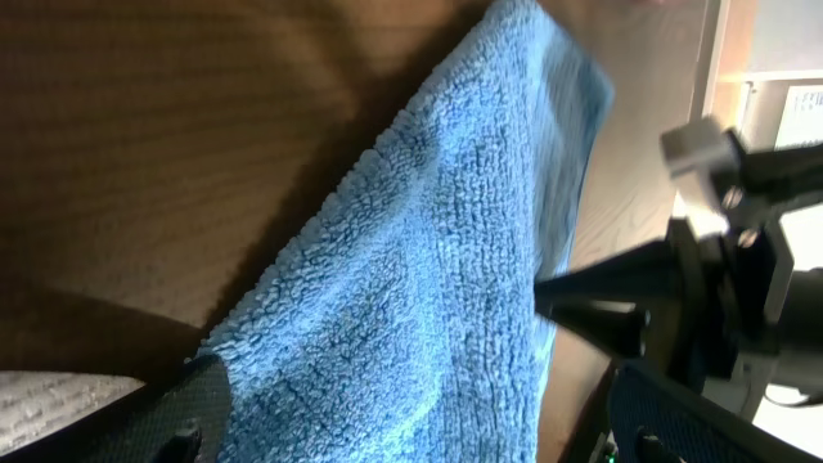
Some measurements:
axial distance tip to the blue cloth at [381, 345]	0.03 m
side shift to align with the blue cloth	left: 0.01 m
